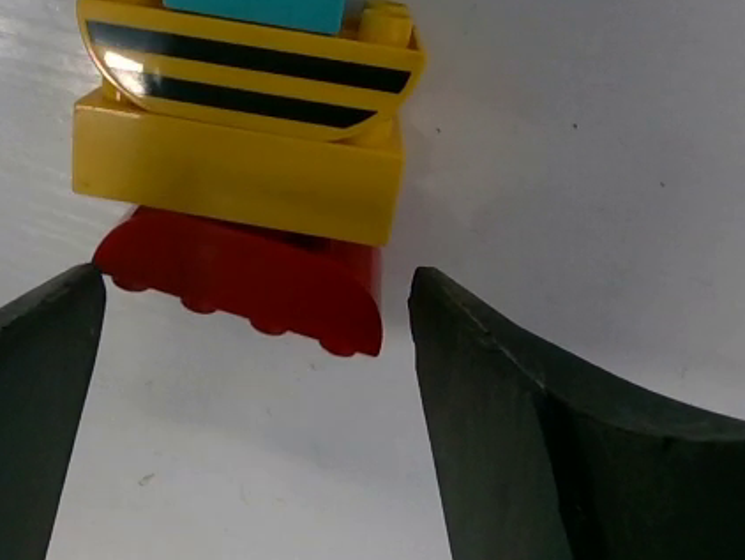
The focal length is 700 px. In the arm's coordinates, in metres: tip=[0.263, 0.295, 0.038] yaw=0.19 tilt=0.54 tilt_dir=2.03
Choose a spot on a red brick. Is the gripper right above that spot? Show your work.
Red brick: at (248, 276)
Where the gripper would land: (254, 284)
Gap right in the image ≈ 0.000 m
Gap up in the image ≈ 0.005 m
Image right, in the arm's axes = (cos(yaw), sin(yaw)) = (cos(0.19), sin(0.19)) = (0.982, 0.189)
Image up, in the arm's axes = (-sin(yaw), cos(yaw)) = (-0.189, 0.982)
Move = gap right × image right + gap up × image up = 0.000 × (0.982, 0.189) + 0.005 × (-0.189, 0.982) = (-0.001, 0.005) m
Target = tip + move = (0.263, 0.295) + (-0.001, 0.005) = (0.262, 0.300) m
Length of the move = √((-0.001)² + 0.005²) = 0.005 m
Lined up (within 0.02 m)? 0.005 < 0.02, so yes
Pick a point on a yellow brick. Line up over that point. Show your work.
Yellow brick: at (239, 170)
Where the gripper would land: (254, 284)
Gap right in the image ≈ -0.002 m
Gap up in the image ≈ 0.028 m
Image right, in the arm's axes = (cos(yaw), sin(yaw)) = (cos(0.19), sin(0.19)) = (0.982, 0.189)
Image up, in the arm's axes = (-sin(yaw), cos(yaw)) = (-0.189, 0.982)
Move = gap right × image right + gap up × image up = -0.002 × (0.982, 0.189) + 0.028 × (-0.189, 0.982) = (-0.007, 0.027) m
Target = tip + move = (0.263, 0.295) + (-0.007, 0.027) = (0.256, 0.322) m
Length of the move = √((-0.007)² + 0.027²) = 0.028 m
Already lined up (within 0.02 m)? 0.028 ≥ 0.02, so no
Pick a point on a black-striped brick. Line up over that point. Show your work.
Black-striped brick: at (255, 62)
Where the gripper would land: (254, 284)
Gap right in the image ≈ 0.002 m
Gap up in the image ≈ 0.048 m
Image right, in the arm's axes = (cos(yaw), sin(yaw)) = (cos(0.19), sin(0.19)) = (0.982, 0.189)
Image up, in the arm's axes = (-sin(yaw), cos(yaw)) = (-0.189, 0.982)
Move = gap right × image right + gap up × image up = 0.002 × (0.982, 0.189) + 0.048 × (-0.189, 0.982) = (-0.007, 0.048) m
Target = tip + move = (0.263, 0.295) + (-0.007, 0.048) = (0.256, 0.343) m
Length of the move = √((-0.007)² + 0.048²) = 0.049 m
Already lined up (within 0.02 m)? 0.049 ≥ 0.02, so no
